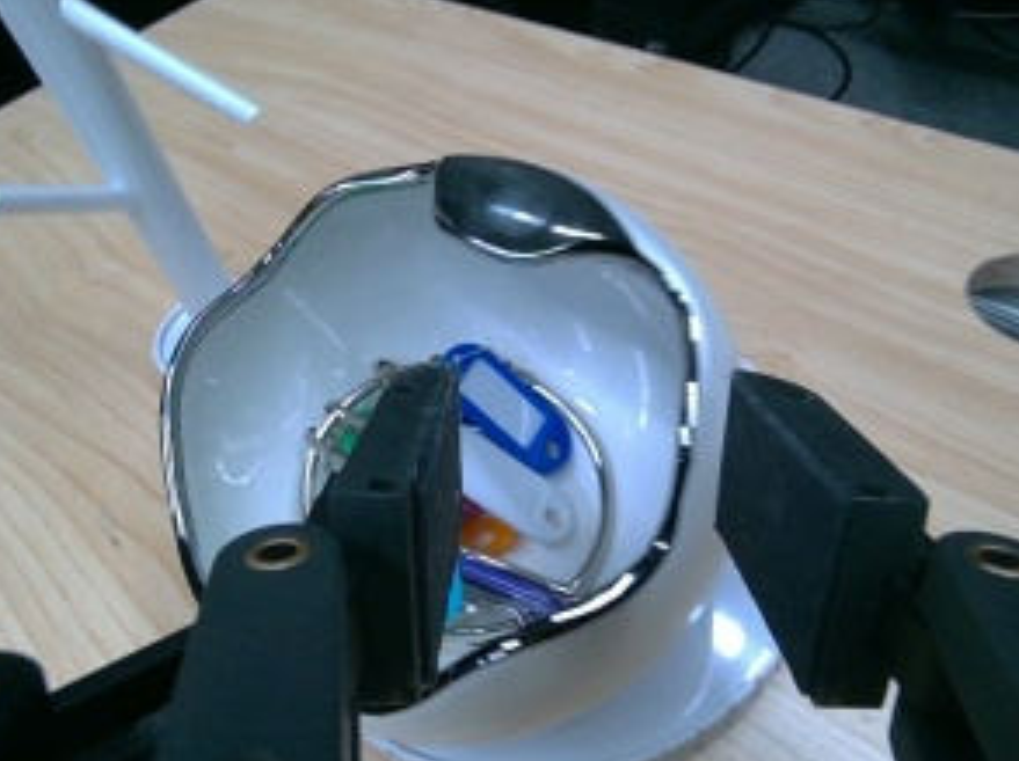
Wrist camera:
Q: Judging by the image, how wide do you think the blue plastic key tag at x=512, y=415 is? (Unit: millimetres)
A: 20 mm.
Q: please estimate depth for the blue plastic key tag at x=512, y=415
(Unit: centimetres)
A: 21.7 cm.
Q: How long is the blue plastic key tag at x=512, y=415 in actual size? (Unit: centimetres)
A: 4.5 cm.
